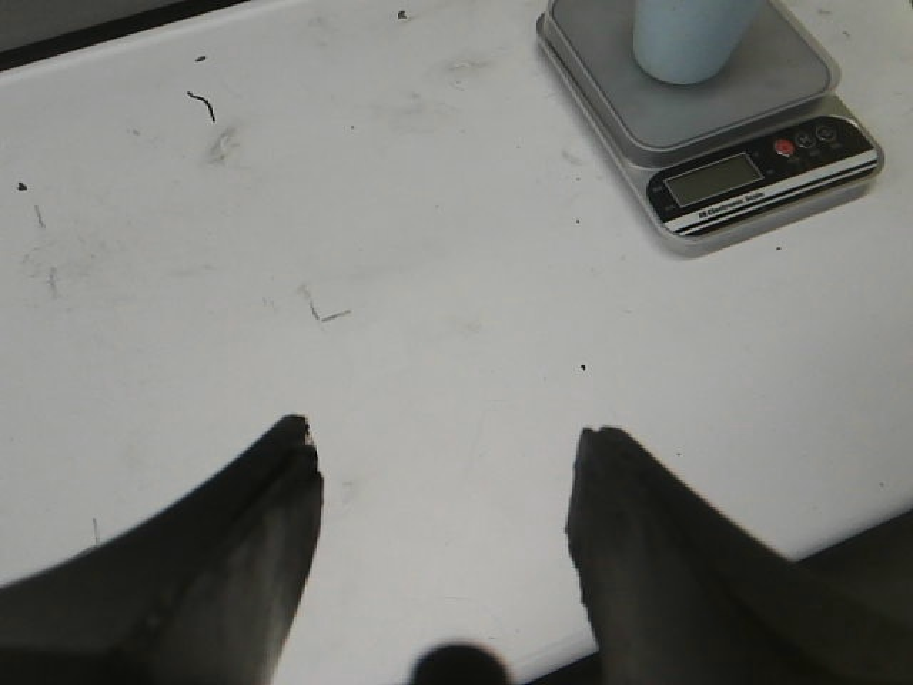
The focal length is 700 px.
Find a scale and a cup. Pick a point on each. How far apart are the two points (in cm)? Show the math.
Scale: at (728, 157), depth ≈ 41.5 cm
Cup: at (686, 39), depth ≈ 38.6 cm
Offset in the image plane ≈ 6.8 cm
Depth offset = 41.5 - 38.6 = 2.9 cm
Distance = sqrt(offset in the image plane^2 + depth offset^2) = sqrt(6.8^2 + 2.9^2) = 7.4 cm
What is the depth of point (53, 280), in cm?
41.8
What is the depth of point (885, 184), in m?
0.43
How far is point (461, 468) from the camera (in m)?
0.36
